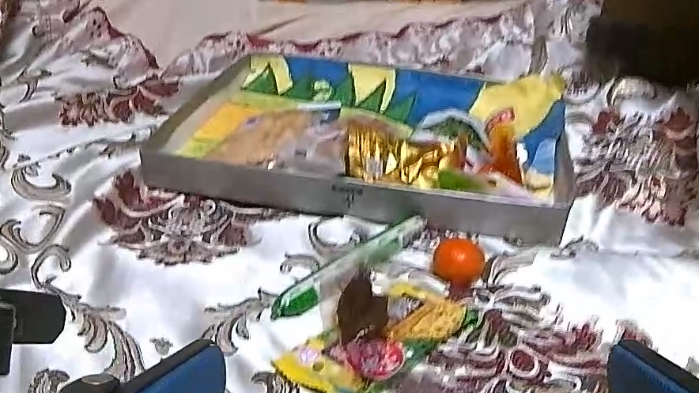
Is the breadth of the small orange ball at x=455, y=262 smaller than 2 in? yep
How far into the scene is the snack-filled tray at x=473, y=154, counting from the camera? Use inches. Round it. 19 in
